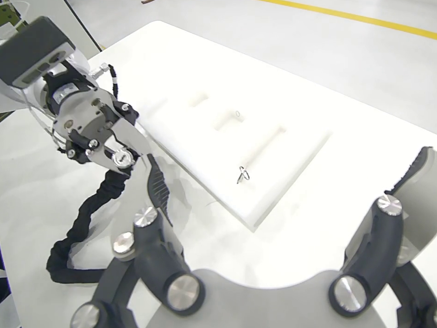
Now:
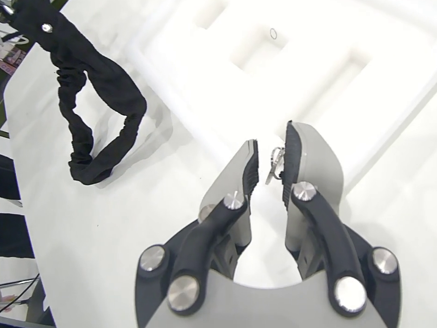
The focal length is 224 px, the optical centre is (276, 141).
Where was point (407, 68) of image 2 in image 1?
[306, 133]
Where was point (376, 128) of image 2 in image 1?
[291, 161]
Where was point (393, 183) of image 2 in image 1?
[303, 192]
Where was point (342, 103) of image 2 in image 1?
[274, 149]
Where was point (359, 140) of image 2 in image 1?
[282, 167]
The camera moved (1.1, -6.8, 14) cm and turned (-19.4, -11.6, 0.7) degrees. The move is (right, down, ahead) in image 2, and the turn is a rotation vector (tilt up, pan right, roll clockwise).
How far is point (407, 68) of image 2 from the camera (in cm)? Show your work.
In image 1: (306, 133)
Lens distortion: too large to triangulate
Depth ≈ 16.6 cm
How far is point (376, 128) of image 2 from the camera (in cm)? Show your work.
In image 1: (291, 161)
Lens distortion: small
Without the rotation = (291, 161) rotated by (19.4, 11.6, -0.7) degrees = (339, 82)
Disparity in y = 82 - 128 = -46 px
Pixels from centre = 82 - 141 = -59 px
Depth = (focal length * move down - pixels from centre * move ahead) / disparity = (224 * (-6.8) - (-59) * 14) / (-46) = (-1523.2 - (-826)) / (-46) = -697.2 / (-46) = 15.2 cm
